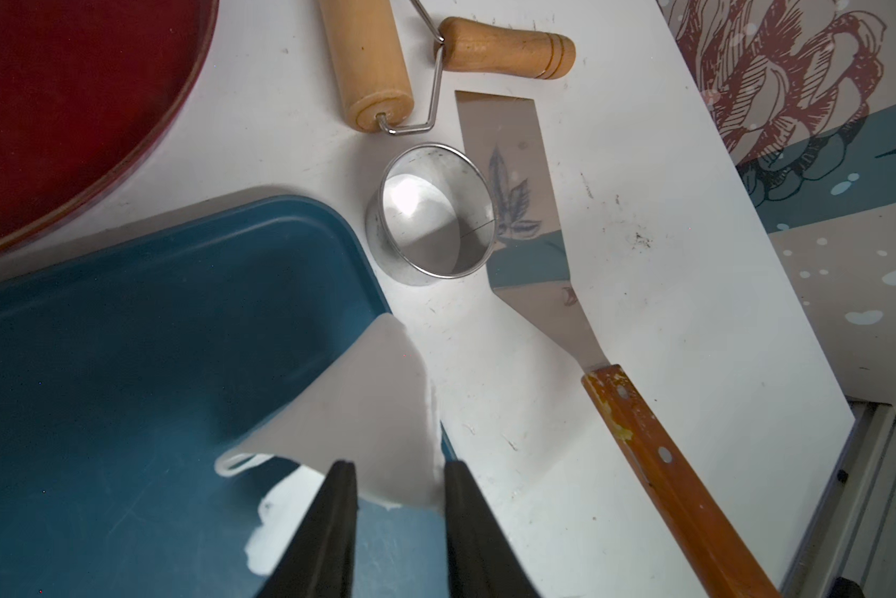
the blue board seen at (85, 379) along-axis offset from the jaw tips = 4.8 cm
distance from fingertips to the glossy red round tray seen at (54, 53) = 22.3 cm
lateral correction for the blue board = left
